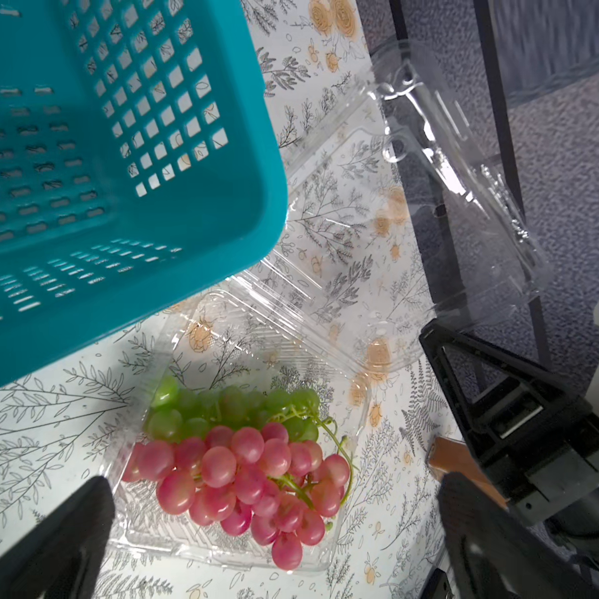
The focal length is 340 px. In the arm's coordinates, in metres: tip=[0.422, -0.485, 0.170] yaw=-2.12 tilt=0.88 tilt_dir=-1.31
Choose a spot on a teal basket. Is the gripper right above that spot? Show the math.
Teal basket: pixel (38, 177)
Going straight down, the gripper lands at: (122, 412)
Error right in the image ~ -0.050 m
Error up in the image ~ 0.120 m
Image right, in the arm's axes = (cos(yaw), sin(yaw)) = (cos(-2.12), sin(-2.12)) = (-0.522, -0.853)
Image up, in the arm's axes = (-sin(yaw), cos(yaw)) = (0.853, -0.522)
Move = error right * image right + error up * image up = -0.050 * (-0.522, -0.853) + 0.120 * (0.853, -0.522) = (0.128, -0.020) m
Target = tip + move = (0.422, -0.485) + (0.128, -0.020) = (0.550, -0.505) m
Distance to move = sqrt(0.128**2 + (-0.020)**2) = 0.130 m
Lined up (within 0.02 m)? 0.130 >= 0.02, so no
